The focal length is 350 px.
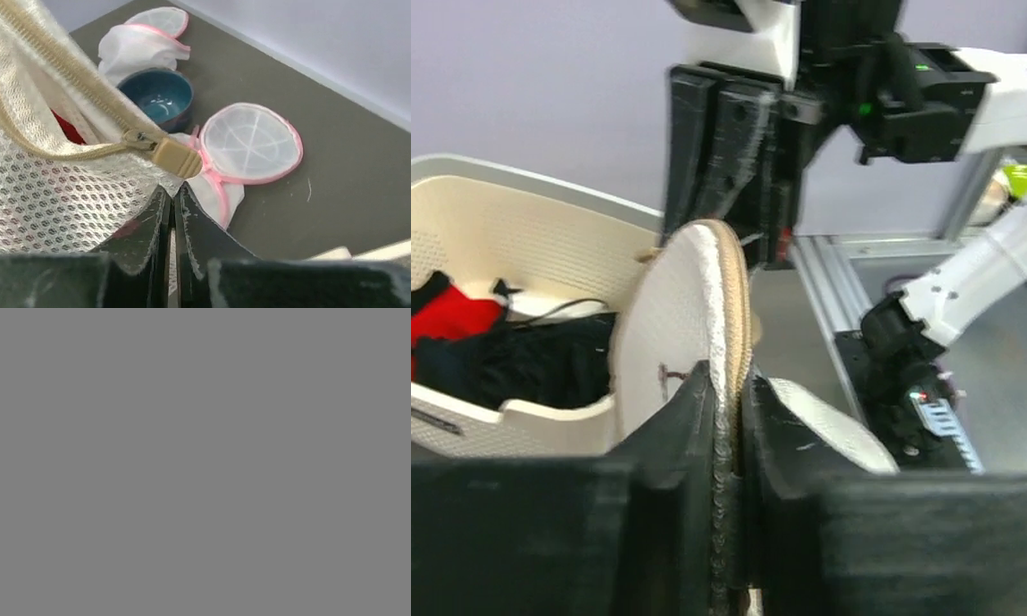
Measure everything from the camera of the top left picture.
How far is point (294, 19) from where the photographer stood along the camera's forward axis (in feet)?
2.182

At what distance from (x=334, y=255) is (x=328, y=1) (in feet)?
1.571

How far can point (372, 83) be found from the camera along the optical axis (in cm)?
62.0

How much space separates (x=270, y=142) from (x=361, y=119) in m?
0.165

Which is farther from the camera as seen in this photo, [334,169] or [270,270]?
[334,169]

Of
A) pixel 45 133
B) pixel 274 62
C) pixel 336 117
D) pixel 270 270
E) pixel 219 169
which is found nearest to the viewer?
pixel 270 270

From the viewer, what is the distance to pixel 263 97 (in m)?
0.651

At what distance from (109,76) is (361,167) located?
45.5 centimetres

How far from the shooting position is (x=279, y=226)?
0.497 m

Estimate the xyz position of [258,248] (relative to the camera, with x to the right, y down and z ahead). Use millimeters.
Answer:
(71, 127, 479)

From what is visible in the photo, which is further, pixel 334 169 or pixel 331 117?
pixel 331 117

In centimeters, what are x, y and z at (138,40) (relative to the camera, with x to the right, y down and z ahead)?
(-11.5, -19.6, 59.3)

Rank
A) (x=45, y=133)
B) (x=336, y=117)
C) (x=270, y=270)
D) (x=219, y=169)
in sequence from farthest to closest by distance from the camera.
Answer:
1. (x=336, y=117)
2. (x=219, y=169)
3. (x=45, y=133)
4. (x=270, y=270)

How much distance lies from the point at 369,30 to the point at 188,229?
0.587m

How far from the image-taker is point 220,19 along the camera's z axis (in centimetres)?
81.6

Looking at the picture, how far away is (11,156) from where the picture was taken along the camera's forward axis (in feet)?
0.468

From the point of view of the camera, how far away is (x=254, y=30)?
75.7cm

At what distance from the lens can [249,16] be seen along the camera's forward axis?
0.746m

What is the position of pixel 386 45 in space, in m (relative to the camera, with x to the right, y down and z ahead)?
(0.287, -0.172, 0.565)

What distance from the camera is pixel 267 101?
2.114ft

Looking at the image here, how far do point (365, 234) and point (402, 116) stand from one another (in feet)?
0.791

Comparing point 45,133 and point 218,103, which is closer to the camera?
point 45,133

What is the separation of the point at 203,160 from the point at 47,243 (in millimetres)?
380
